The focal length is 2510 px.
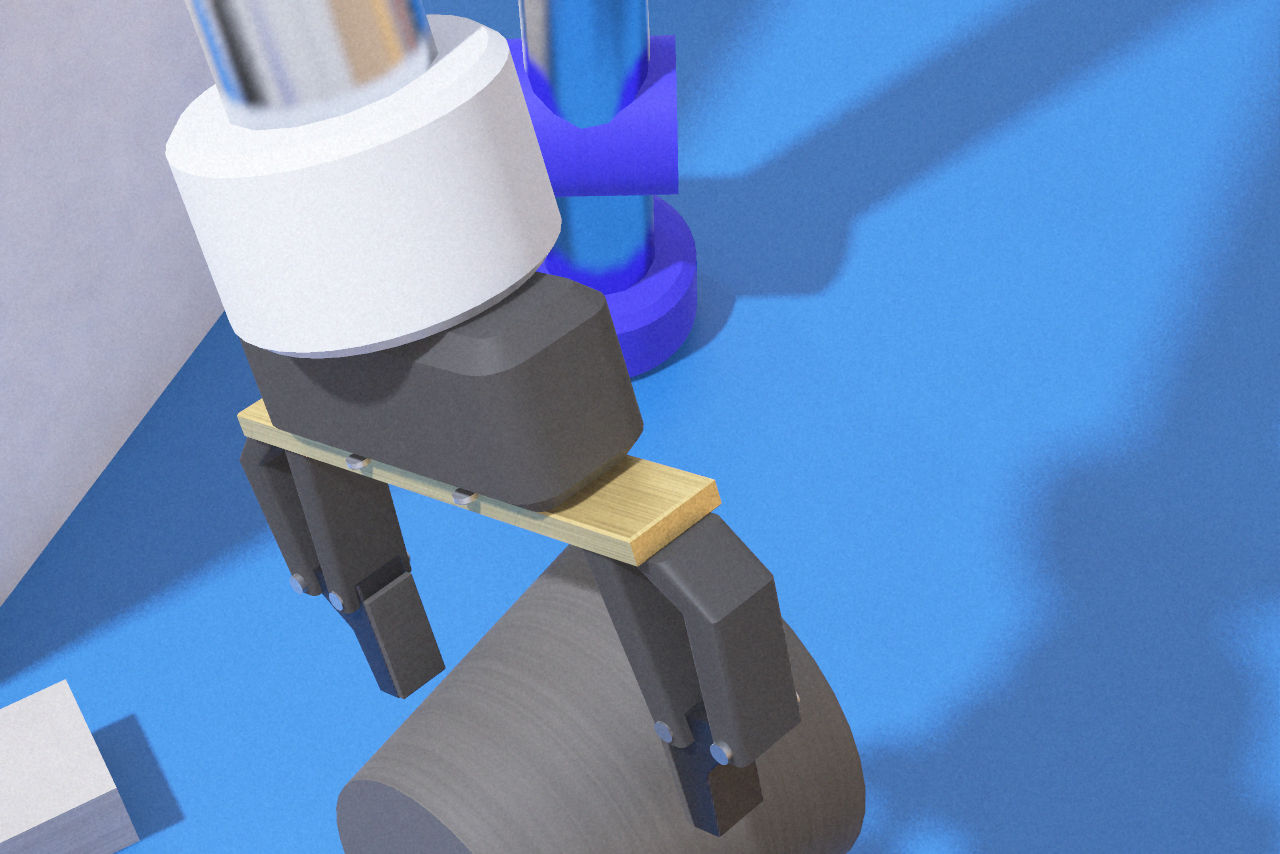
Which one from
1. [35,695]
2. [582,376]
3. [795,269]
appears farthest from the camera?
[795,269]

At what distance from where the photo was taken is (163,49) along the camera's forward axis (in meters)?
0.801

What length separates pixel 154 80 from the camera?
2.635 ft

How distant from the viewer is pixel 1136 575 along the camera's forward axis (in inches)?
33.00

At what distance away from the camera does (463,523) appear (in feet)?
2.809

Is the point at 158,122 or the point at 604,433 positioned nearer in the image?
the point at 604,433

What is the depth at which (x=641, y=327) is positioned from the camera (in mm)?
863

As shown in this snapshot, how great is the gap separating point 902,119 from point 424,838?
1.703 ft

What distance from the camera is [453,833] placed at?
0.484 metres

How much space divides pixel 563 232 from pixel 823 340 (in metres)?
0.111

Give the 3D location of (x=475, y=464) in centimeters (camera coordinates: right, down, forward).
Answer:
(-3.0, 0.7, 45.3)

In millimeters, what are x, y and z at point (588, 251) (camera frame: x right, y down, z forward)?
(-17, -59, 846)

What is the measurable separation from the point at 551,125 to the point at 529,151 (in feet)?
1.130

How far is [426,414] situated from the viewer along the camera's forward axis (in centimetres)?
45.7

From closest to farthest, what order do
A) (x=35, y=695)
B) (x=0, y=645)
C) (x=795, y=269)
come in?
(x=35, y=695) < (x=0, y=645) < (x=795, y=269)

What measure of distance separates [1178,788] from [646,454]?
0.697ft

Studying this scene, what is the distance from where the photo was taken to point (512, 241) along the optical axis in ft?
1.467

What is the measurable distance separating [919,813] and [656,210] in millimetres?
235

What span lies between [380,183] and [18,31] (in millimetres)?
331

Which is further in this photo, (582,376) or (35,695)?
(35,695)

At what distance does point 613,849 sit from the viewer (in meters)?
0.491

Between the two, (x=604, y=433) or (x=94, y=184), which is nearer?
(x=604, y=433)

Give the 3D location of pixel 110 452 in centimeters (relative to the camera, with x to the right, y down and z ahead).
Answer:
(-18.4, 0.9, 87.2)
